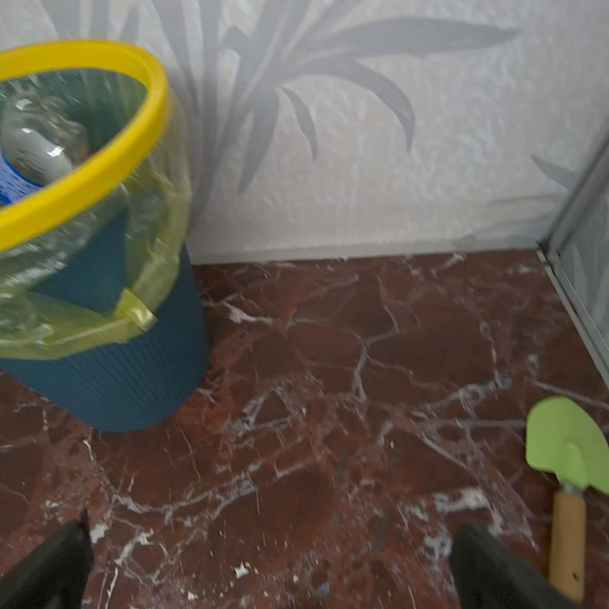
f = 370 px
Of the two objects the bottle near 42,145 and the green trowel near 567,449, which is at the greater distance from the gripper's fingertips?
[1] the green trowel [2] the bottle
1

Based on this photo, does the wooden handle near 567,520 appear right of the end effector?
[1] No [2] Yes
2

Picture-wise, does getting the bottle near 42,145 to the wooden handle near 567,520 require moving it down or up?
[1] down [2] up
1

